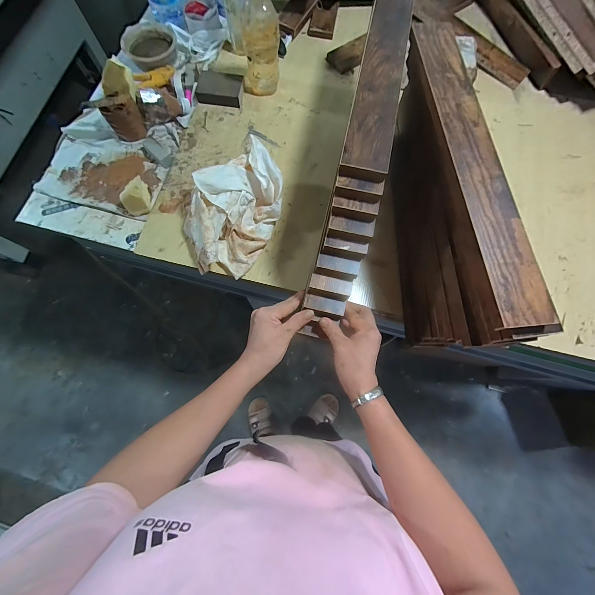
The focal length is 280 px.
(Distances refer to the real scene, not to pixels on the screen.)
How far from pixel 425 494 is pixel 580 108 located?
951mm

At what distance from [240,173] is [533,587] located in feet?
6.374

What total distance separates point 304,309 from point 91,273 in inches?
59.43

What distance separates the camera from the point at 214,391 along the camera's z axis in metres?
0.358

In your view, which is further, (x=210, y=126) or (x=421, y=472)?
(x=210, y=126)

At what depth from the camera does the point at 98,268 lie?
140.3cm

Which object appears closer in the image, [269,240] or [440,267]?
[440,267]

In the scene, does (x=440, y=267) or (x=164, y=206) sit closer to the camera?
(x=440, y=267)

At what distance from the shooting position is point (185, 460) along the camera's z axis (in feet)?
1.055

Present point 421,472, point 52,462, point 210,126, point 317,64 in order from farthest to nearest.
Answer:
point 52,462 > point 317,64 > point 210,126 > point 421,472

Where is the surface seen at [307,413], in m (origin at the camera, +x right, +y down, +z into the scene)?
(0.046, 0.539, 1.278)

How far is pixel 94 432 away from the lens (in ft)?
4.182

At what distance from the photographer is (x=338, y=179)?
353 mm

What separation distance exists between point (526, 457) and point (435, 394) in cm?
49.9

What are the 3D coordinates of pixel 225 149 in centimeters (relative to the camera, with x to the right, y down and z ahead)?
(-15.8, -32.5, 60.6)

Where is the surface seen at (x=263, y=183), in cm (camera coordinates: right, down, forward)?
(-6.4, -20.9, 50.7)

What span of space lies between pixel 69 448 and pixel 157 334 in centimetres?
64.0

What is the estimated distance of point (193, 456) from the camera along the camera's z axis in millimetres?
330

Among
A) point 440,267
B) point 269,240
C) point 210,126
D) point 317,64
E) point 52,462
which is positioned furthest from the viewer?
point 52,462

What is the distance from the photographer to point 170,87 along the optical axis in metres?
0.657

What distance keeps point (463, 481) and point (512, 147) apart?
1.345 m

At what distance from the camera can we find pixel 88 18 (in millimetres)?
1268

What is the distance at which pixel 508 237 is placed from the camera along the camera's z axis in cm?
31.7
